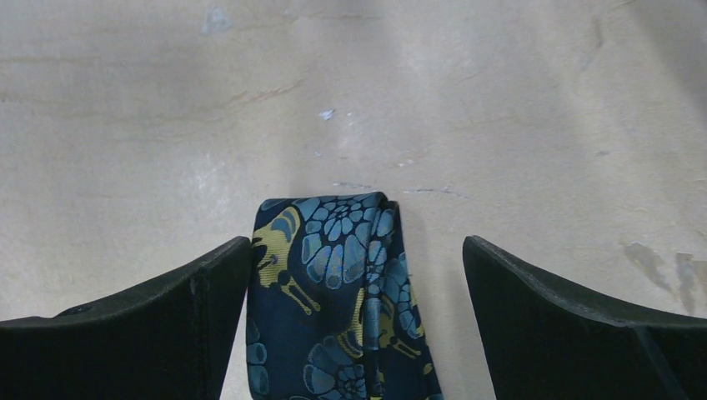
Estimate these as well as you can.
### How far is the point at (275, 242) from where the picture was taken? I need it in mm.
152

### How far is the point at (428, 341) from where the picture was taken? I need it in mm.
194

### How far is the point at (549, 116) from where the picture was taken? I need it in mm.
202

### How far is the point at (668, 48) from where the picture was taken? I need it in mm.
204

